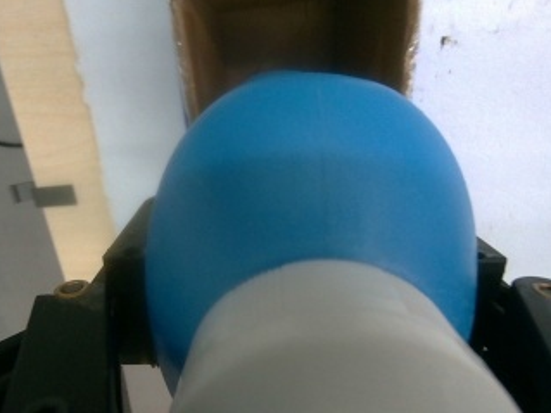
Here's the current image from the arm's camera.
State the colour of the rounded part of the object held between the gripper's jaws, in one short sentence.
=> The rounded part is blue.
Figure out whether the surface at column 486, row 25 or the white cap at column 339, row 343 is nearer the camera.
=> The white cap at column 339, row 343 is in front.
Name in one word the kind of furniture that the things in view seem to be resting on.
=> Table
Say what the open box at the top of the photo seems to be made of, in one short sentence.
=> It seems to be made of cardboard.
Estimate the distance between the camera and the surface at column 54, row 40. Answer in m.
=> Estimated at 0.312 metres.
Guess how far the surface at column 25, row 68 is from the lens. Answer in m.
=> It's 0.321 metres away.
